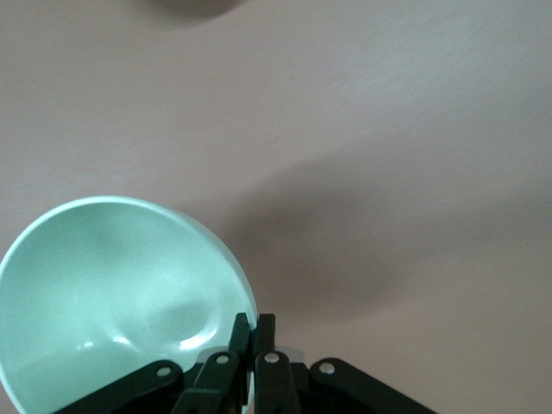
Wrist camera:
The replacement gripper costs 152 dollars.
Tell me how far into the scene the green bowl seen at (x=113, y=293) sits, measured from the camera. Roughly is fine.
Answer:
189 mm
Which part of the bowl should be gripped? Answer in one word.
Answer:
Rim
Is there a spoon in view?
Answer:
No, there isn't.
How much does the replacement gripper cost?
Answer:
It costs 152 dollars.
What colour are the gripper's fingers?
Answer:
The gripper's fingers are black.
